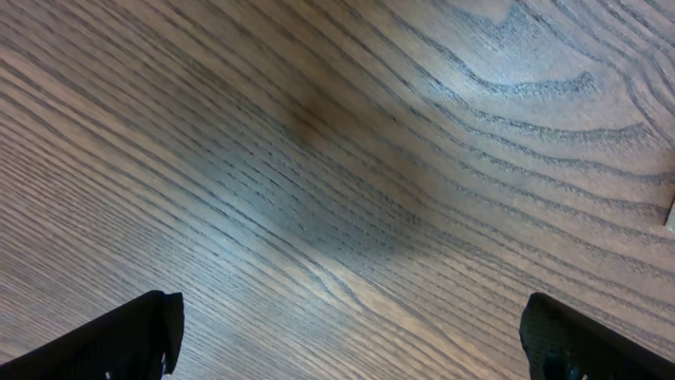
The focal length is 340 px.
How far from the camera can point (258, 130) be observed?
0.456 ft

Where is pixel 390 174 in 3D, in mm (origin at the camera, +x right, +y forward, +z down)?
(22, 142, -7)

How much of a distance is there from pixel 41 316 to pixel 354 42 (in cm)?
22.3

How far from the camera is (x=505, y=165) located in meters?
0.137

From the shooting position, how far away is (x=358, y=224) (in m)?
0.152

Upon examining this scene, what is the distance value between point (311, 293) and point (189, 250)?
0.206 feet

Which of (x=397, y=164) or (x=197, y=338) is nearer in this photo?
(x=397, y=164)

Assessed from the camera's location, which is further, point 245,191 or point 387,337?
point 387,337

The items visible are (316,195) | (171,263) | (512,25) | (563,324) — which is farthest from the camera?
(171,263)

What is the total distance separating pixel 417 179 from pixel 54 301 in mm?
204

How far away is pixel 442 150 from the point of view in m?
0.137

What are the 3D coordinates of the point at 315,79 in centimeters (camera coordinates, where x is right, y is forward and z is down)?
(-0.9, 13.0, -4.2)

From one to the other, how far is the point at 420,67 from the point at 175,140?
103 millimetres

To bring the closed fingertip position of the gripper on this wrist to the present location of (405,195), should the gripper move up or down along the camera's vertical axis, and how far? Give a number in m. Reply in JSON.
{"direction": "up", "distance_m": 0.031}

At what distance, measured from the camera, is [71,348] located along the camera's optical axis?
0.063 metres

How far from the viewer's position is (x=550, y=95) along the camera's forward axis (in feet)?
0.411

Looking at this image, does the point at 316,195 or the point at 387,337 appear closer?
the point at 316,195

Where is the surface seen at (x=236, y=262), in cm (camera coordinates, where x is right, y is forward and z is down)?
(-4.9, 16.5, 3.5)

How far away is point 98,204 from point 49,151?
0.030 metres

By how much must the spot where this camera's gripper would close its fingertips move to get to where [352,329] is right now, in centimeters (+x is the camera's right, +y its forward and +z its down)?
(0.8, 8.1, 3.8)

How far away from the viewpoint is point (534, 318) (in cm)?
8.8

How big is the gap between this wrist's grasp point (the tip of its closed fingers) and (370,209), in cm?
6.1

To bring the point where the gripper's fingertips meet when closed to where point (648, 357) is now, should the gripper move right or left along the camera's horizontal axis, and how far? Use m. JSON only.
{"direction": "right", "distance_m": 0.057}

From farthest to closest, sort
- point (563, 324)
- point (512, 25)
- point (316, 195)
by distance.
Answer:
point (316, 195), point (512, 25), point (563, 324)

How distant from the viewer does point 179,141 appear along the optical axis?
144mm

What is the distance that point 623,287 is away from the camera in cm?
15.5

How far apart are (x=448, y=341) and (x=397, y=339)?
0.026 m
